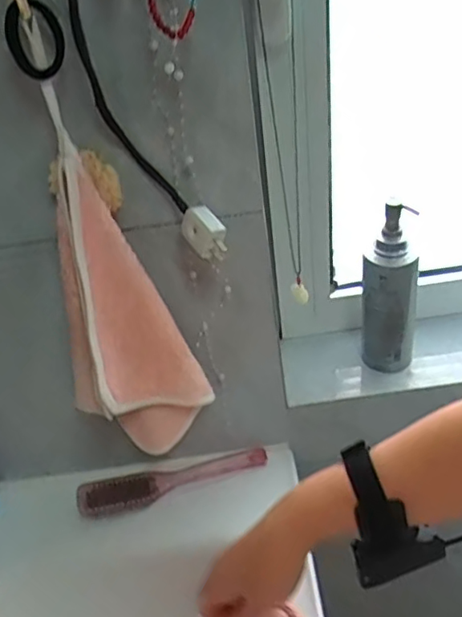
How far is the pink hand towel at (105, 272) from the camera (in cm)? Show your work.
Edges: (42, 84), (211, 404)
True size ≈ 35.7 cm
Size in pixels = √((211 - 42)² + (404 - 84)²) = 362 px
Focal length ≈ 580 px
Depth = focal length · true size / size in pixels = 580 · 35.7 / 362 = 57.2 cm
